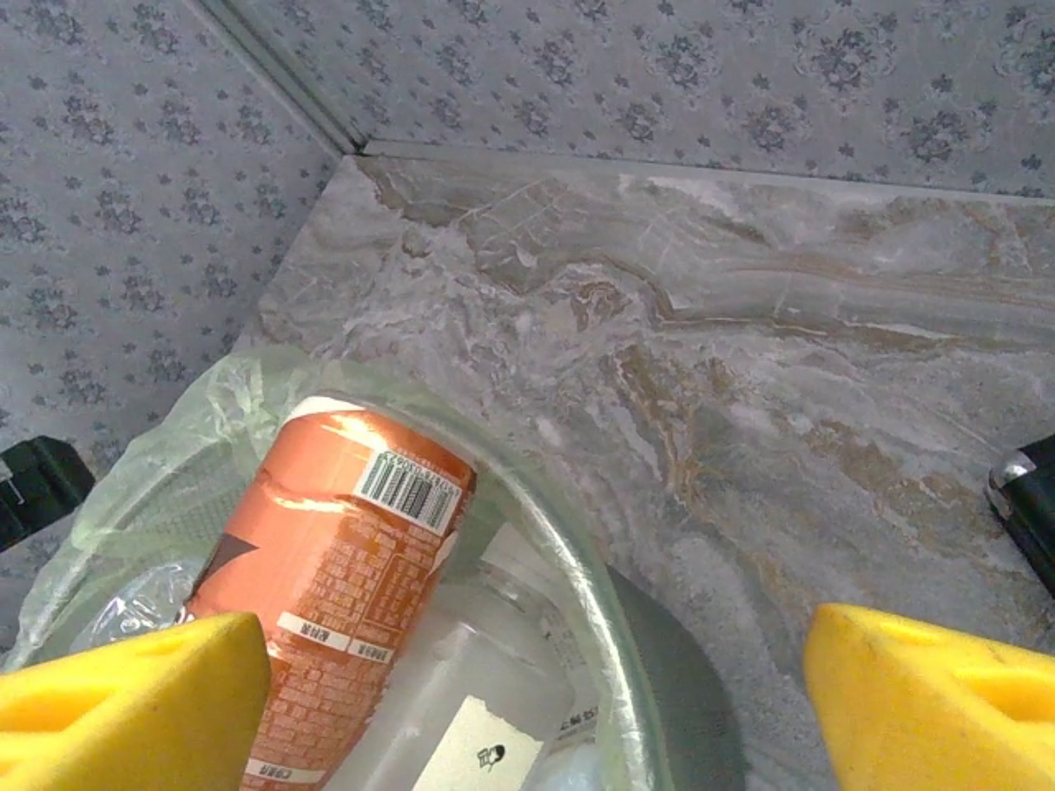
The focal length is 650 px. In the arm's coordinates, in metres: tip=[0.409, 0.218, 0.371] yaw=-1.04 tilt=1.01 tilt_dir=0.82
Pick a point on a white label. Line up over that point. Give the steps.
White label: at (482, 753)
Where the gripper would land: (785, 717)
Gap right in the picture ≈ -0.059 m
Gap up in the picture ≈ -0.015 m
Picture right, in the arm's axes = (cos(yaw), sin(yaw)) = (cos(-1.04), sin(-1.04)) = (0.506, -0.862)
Picture up, in the arm's axes = (-sin(yaw), cos(yaw)) = (0.862, 0.506)
Move = gap right × picture right + gap up × picture up = -0.059 × (0.506, -0.862) + (-0.015) × (0.862, 0.506) = (-0.043, 0.043) m
Target = tip + move = (0.409, 0.218) + (-0.043, 0.043) = (0.366, 0.261) m
Length of the move = √((-0.043)² + 0.043²) = 0.061 m
Lined up before the move (within 0.02 m)? 0.061 ≥ 0.02, so no
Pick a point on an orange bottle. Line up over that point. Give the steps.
Orange bottle: at (335, 544)
Where the gripper would land: (785, 717)
Gap right in the picture ≈ -0.066 m
Gap up in the picture ≈ 0.030 m
Picture right, in the arm's axes = (cos(yaw), sin(yaw)) = (cos(-1.04), sin(-1.04)) = (0.506, -0.862)
Picture up, in the arm's axes = (-sin(yaw), cos(yaw)) = (0.862, 0.506)
Move = gap right × picture right + gap up × picture up = -0.066 × (0.506, -0.862) + 0.030 × (0.862, 0.506) = (-0.008, 0.072) m
Target = tip + move = (0.409, 0.218) + (-0.008, 0.072) = (0.401, 0.290) m
Length of the move = √((-0.008)² + 0.072²) = 0.072 m
Lined up before the move (within 0.02 m)? 0.072 ≥ 0.02, so no
